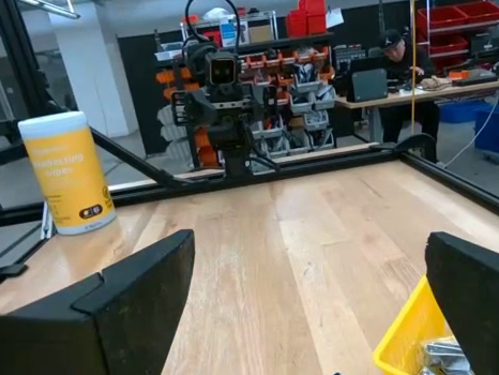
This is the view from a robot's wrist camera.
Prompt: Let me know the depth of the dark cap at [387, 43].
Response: That's 2.373 meters.

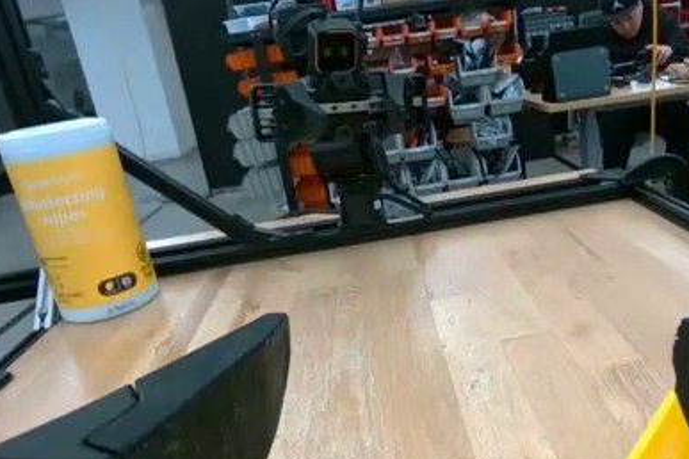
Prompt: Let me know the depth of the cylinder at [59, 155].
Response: That's 0.580 meters.

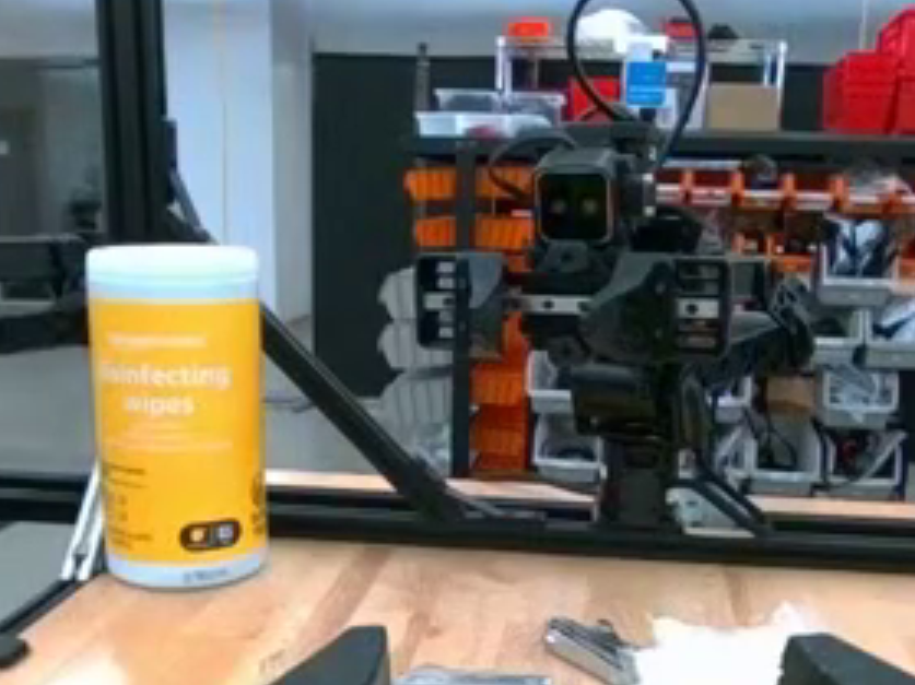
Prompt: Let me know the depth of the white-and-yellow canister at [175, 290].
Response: That's 0.643 meters.

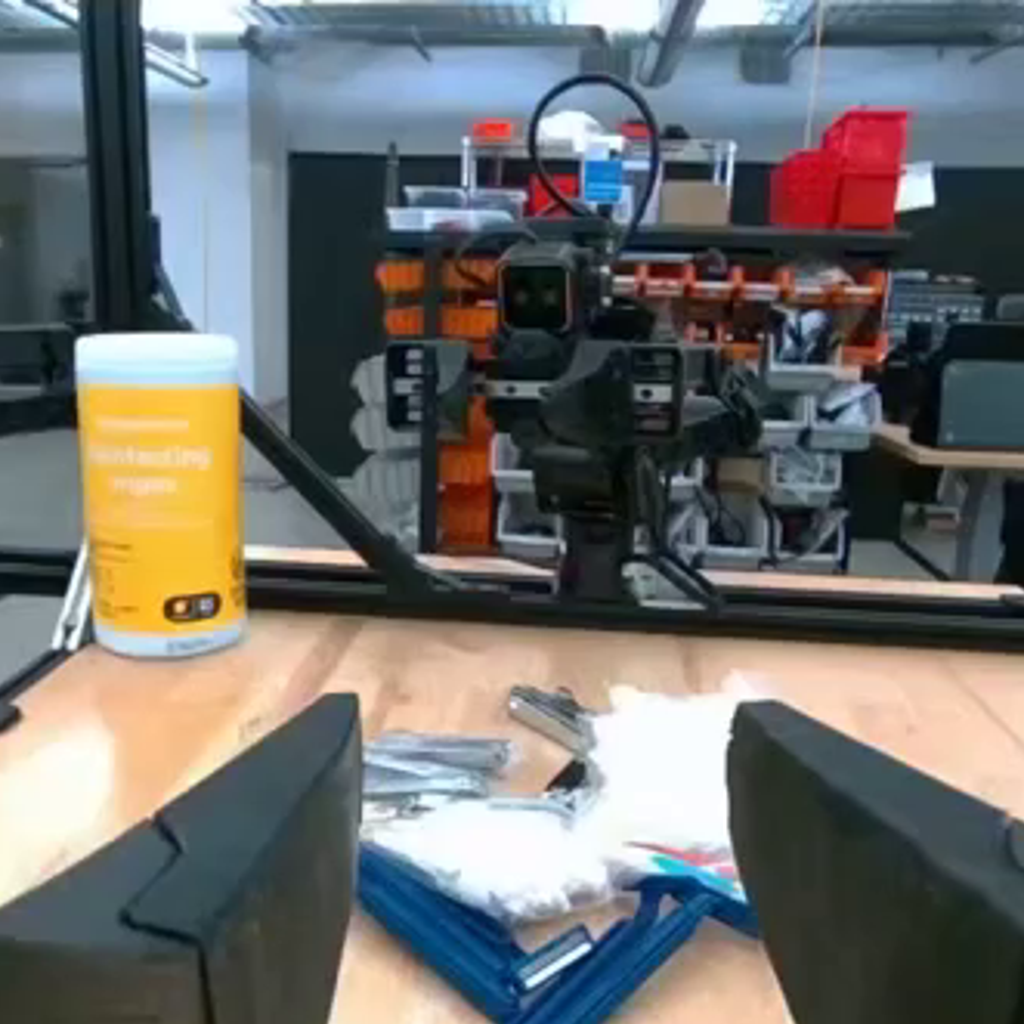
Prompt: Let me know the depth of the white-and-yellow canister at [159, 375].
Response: That's 0.642 meters.

